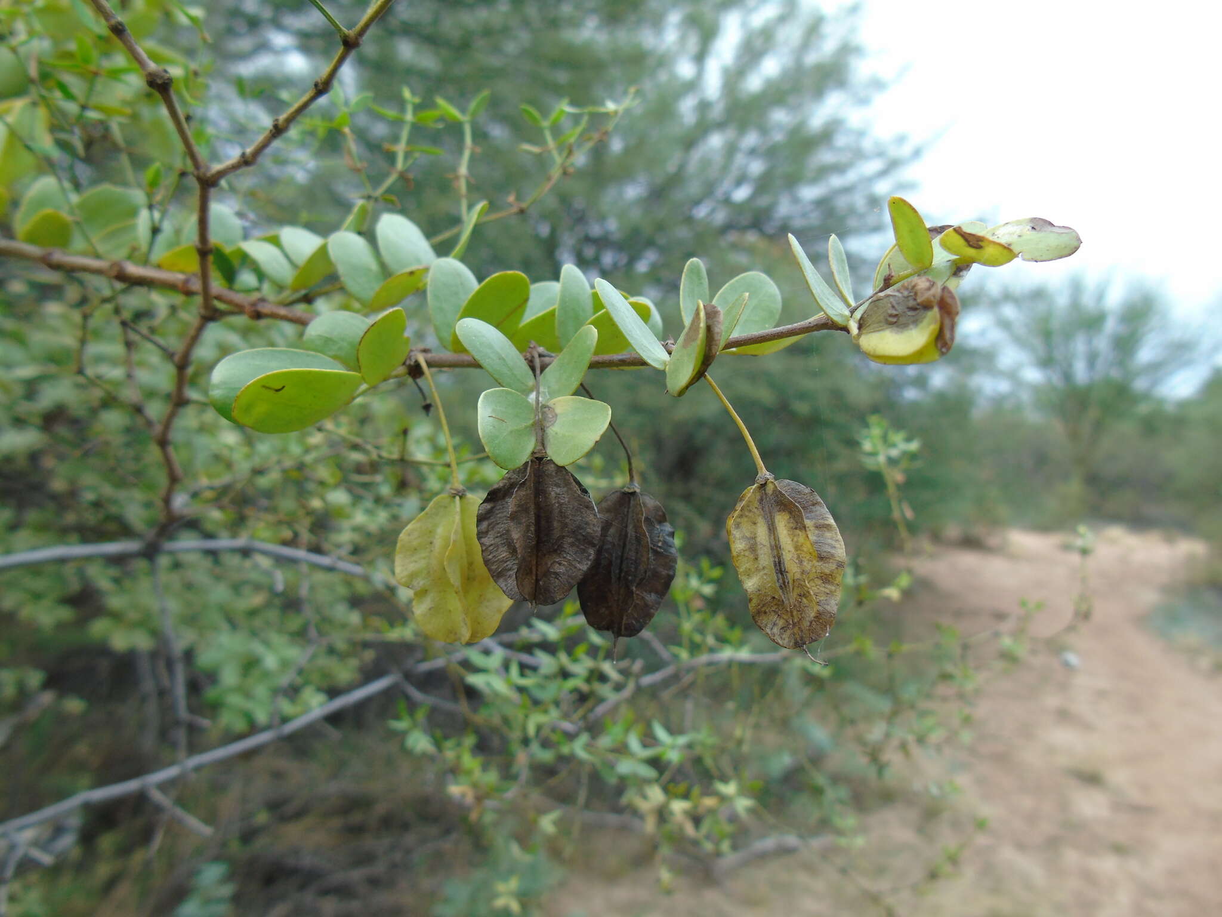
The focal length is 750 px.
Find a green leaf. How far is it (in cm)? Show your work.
Pixel: (257, 368)
Endpoints: (208, 388), (333, 360)
Span in pixels = sqrt((333 - 208)^2 + (388 - 360)^2) = 128 px
True span: about 2.1 cm
Distance from the camera = focal length * true span / span in pixels = 750 * 2.1 / 128 = 12.3 cm
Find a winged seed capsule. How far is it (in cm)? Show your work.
Pixel: (787, 560)
Endpoints: (768, 472), (805, 645)
Span in pixels = sqrt((805 - 768)^2 + (645 - 472)^2) = 177 px
True span: about 2.7 cm
Distance from the camera = focal length * true span / span in pixels = 750 * 2.7 / 177 = 11.4 cm
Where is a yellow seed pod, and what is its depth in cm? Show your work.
Pixel: (449, 572)
Endpoints: (433, 500), (467, 642)
Span in pixels = sqrt((467 - 433)^2 + (642 - 500)^2) = 146 px
True span: about 2.4 cm
Distance from the camera = focal length * true span / span in pixels = 750 * 2.4 / 146 = 12.3 cm
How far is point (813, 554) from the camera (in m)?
0.12
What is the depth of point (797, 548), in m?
0.12
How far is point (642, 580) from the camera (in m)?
0.13
